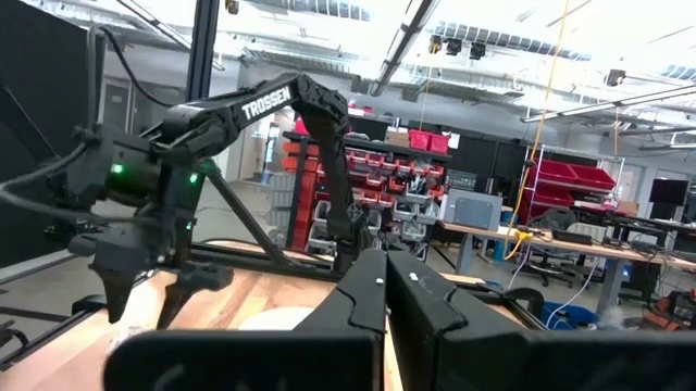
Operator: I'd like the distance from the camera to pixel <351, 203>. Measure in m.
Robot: 0.74 meters
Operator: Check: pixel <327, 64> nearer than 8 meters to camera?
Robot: yes
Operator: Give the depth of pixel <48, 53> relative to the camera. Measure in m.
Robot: 2.29 meters
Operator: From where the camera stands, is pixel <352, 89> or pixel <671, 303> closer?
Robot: pixel <671, 303>
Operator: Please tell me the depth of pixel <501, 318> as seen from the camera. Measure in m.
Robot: 0.06 meters
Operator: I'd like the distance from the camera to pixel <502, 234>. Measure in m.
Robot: 2.31 meters
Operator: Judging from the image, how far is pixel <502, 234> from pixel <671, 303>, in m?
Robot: 1.24 meters
